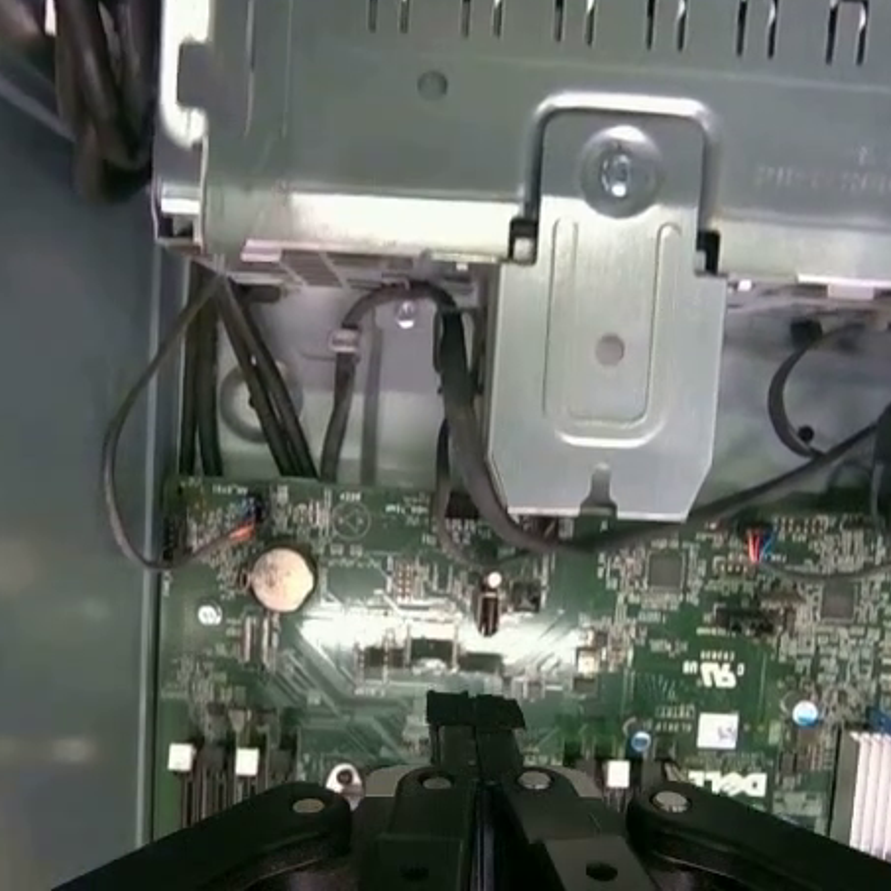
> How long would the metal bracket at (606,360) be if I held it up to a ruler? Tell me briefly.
Roughly 8.4 cm.
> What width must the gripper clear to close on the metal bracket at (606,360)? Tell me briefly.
The metal bracket at (606,360): about 4.9 cm.
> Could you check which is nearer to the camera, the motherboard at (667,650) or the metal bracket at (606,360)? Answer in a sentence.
The metal bracket is in front.
